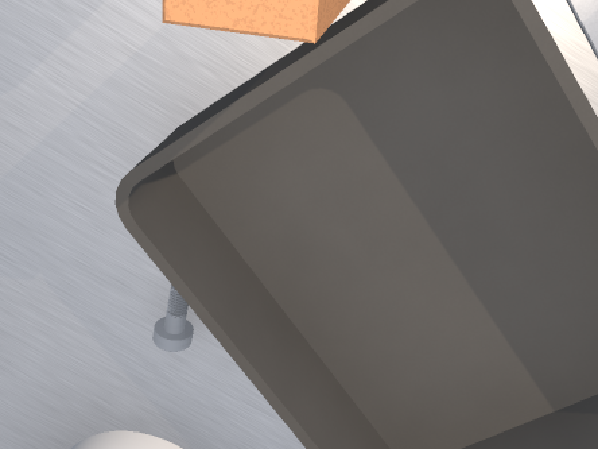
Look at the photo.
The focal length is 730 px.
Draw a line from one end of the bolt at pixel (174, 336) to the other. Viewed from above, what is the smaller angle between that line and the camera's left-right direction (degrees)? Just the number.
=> 78
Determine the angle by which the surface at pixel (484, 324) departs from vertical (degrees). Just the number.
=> 90
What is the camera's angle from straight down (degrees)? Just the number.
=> 29
